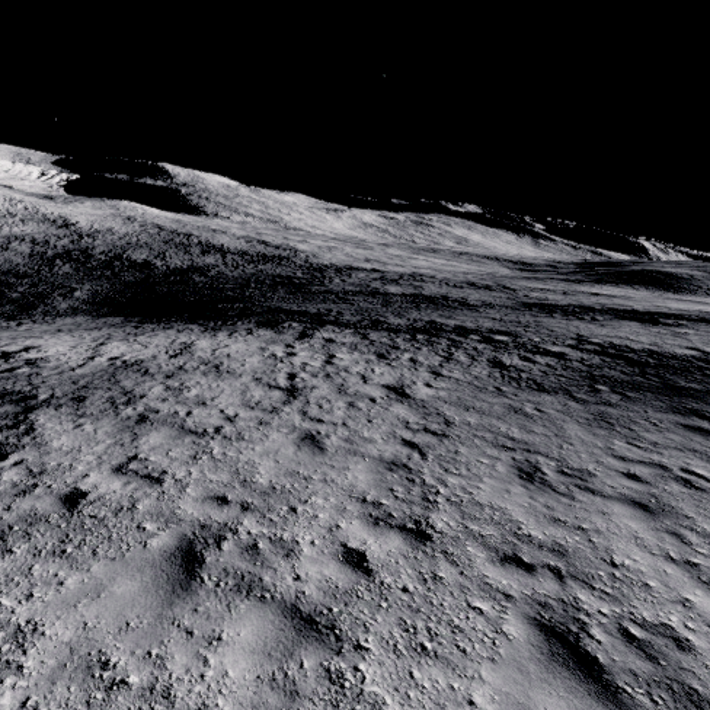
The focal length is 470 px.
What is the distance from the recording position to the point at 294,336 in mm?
24186

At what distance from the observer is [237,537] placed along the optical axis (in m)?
6.00

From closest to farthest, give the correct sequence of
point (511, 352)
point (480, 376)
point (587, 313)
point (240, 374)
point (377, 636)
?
point (377, 636) < point (240, 374) < point (480, 376) < point (511, 352) < point (587, 313)

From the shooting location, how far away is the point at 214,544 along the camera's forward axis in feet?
19.1

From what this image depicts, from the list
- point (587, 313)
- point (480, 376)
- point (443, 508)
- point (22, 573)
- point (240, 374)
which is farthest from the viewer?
point (587, 313)

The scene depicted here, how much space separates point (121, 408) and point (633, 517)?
10.6 metres

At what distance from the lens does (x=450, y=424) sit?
11.1 metres

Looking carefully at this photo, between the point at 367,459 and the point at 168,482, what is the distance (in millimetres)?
3392

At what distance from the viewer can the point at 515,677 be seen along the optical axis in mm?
4178

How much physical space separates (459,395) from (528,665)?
9.69 meters

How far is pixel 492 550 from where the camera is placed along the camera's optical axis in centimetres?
607

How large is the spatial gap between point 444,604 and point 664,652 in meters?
2.08

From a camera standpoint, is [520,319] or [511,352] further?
[520,319]

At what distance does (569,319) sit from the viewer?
100ft

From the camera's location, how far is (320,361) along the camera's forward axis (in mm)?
17870

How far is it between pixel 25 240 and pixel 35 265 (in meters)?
15.0

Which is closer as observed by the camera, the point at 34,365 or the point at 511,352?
the point at 34,365

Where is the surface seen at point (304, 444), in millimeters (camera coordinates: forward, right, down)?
(9322, -976, 1749)

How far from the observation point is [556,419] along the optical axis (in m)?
11.7

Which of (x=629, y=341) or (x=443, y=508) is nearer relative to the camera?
(x=443, y=508)

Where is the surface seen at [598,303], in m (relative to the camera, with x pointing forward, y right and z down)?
(40.07, 21.38, -4.56)

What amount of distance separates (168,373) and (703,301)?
182 feet

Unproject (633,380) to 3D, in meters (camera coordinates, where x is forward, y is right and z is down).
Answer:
(15.64, 9.47, 0.85)
